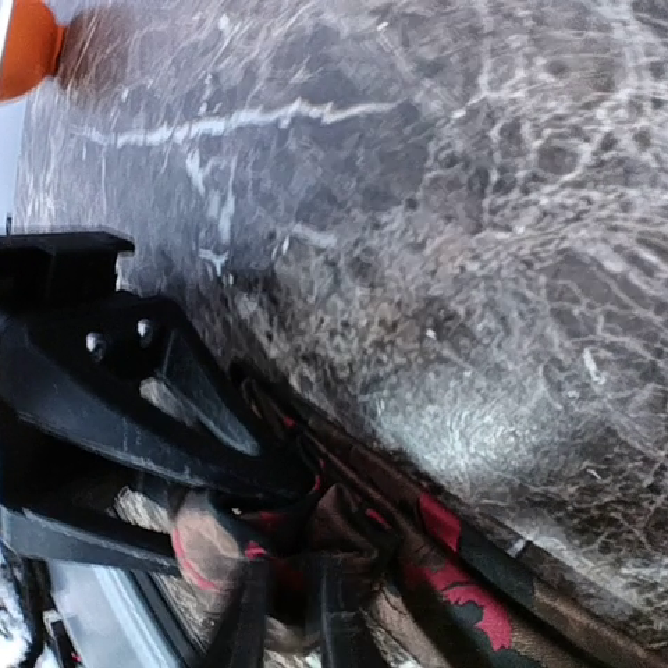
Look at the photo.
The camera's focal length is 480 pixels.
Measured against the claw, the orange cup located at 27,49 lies left.
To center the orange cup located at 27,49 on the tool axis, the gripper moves 217 mm to the left and 168 mm up.
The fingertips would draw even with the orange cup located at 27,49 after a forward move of 309 mm.
